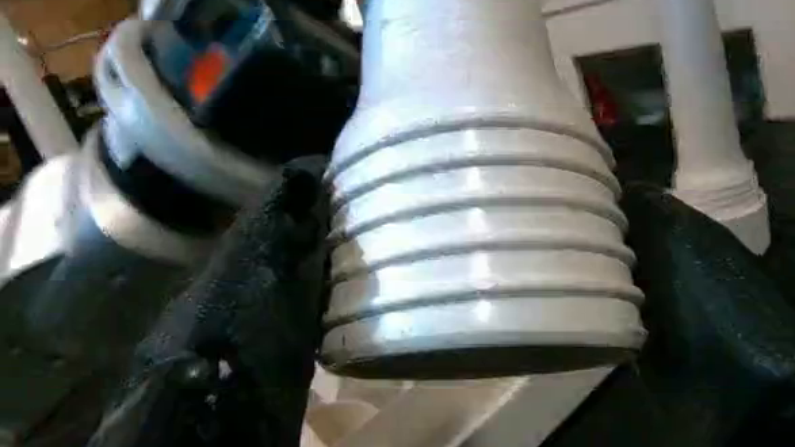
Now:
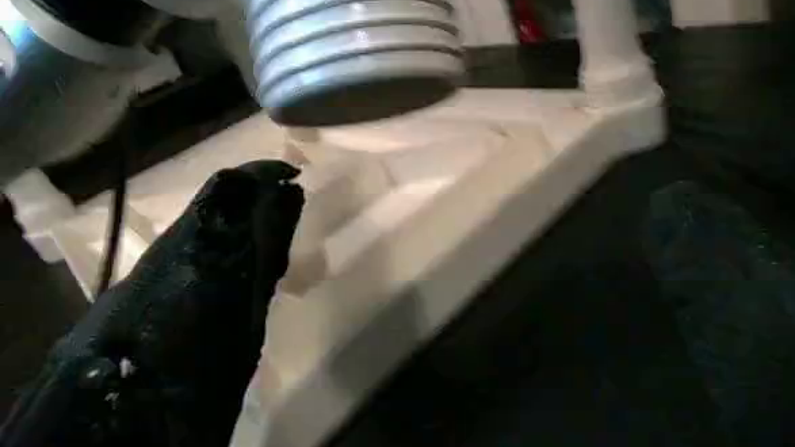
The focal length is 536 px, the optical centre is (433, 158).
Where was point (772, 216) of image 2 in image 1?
out of view
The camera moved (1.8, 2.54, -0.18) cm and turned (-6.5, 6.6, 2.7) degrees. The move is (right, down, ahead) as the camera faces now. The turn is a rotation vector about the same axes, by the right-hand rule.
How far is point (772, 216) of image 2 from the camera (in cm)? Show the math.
Match in image 1: out of view, so can't triangulate
Depth by eye: about 26.8 cm
